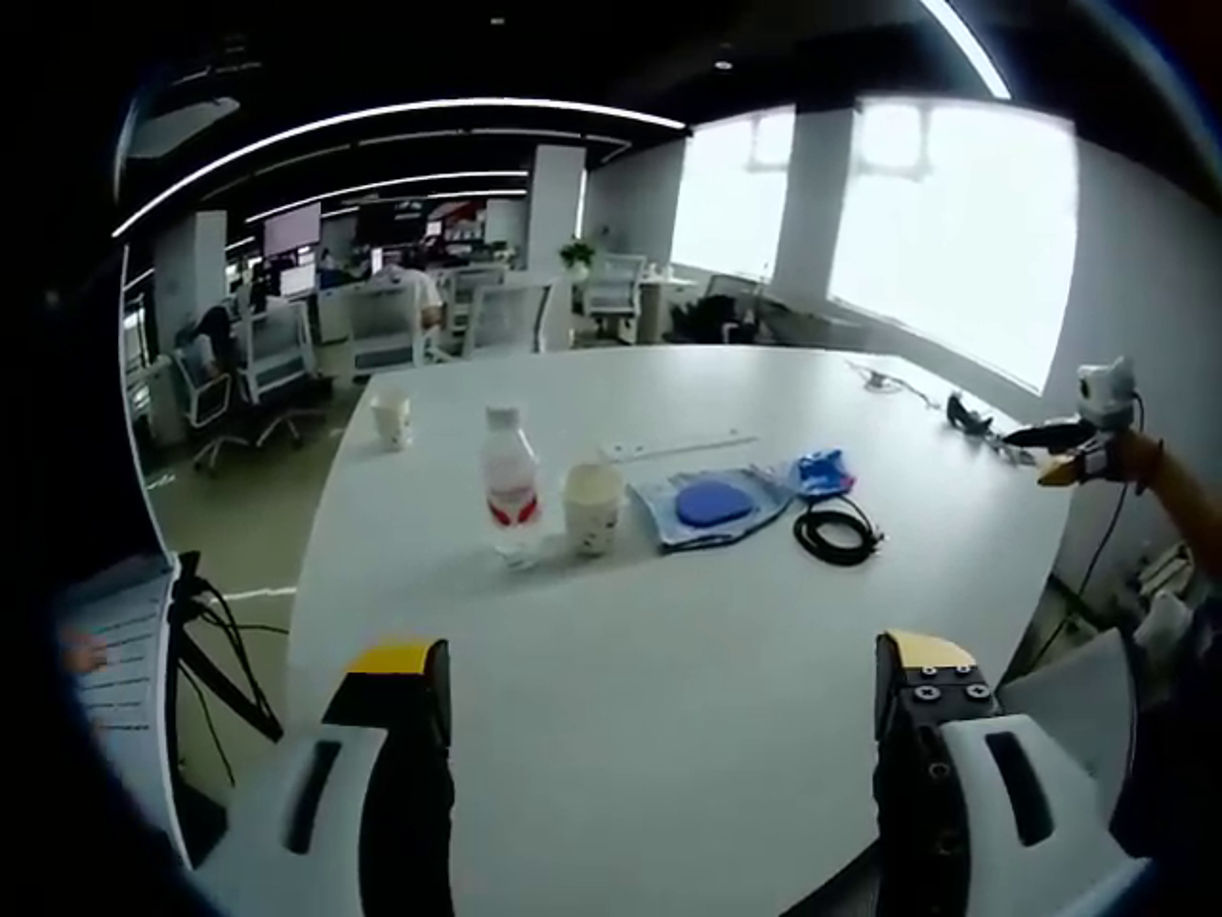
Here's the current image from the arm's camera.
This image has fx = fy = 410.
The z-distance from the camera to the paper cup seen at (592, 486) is 43.5 cm.
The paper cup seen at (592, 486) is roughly 5.4 cm across.
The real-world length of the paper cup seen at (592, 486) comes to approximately 9.7 cm.
